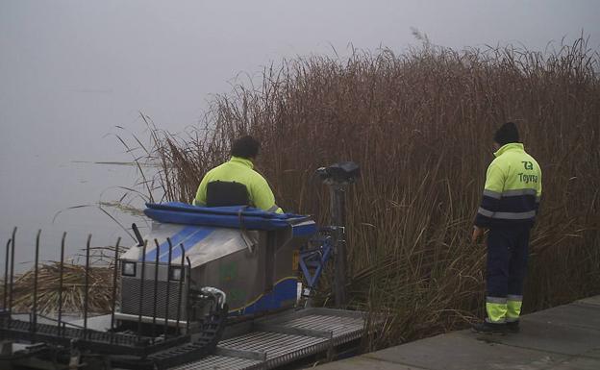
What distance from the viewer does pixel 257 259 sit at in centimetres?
582

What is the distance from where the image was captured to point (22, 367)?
4844 mm

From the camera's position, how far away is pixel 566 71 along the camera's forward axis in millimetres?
9695

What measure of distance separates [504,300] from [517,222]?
591 mm

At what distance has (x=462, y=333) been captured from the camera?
6.89 meters

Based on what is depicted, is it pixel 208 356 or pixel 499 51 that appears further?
pixel 499 51

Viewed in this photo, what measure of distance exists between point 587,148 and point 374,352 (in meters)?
4.43

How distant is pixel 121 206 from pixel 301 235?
3.97m

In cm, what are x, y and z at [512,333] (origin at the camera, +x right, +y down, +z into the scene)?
(161, 113, 698)

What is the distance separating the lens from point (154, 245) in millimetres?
5613

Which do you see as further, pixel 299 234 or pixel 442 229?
pixel 442 229

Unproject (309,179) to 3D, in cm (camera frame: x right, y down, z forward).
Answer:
(8, -5, 827)

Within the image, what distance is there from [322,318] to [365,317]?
373 mm

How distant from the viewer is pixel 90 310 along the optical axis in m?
7.30

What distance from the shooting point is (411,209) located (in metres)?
7.68

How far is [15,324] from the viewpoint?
4.99m

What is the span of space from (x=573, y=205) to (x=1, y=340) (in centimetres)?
606

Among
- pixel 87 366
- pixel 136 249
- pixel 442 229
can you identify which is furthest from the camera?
pixel 442 229

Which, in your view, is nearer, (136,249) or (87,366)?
(87,366)

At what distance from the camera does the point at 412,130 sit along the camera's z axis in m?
8.37

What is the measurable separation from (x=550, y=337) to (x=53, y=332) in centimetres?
379

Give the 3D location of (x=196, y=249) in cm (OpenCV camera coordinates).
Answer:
(-63, 39, 557)

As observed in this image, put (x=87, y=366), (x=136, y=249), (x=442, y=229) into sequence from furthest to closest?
(x=442, y=229) → (x=136, y=249) → (x=87, y=366)
